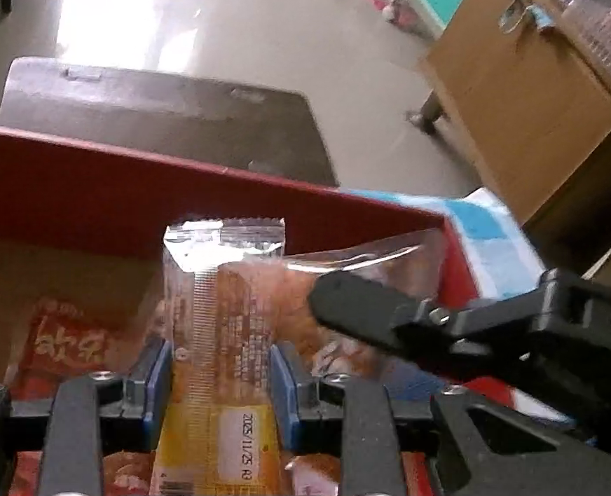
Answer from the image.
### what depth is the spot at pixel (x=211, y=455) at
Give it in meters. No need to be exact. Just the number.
0.13

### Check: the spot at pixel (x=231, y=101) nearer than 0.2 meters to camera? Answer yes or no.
No.

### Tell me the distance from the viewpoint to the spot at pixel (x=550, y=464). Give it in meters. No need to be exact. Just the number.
0.07

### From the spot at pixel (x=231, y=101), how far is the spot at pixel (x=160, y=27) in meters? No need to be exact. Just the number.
0.59

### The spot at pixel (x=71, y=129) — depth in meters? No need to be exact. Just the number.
0.35

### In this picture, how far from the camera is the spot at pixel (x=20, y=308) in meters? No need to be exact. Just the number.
0.23

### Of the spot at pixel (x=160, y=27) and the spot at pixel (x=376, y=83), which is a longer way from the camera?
spot at pixel (x=376, y=83)

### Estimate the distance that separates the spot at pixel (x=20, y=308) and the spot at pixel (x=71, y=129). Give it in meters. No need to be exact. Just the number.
0.17

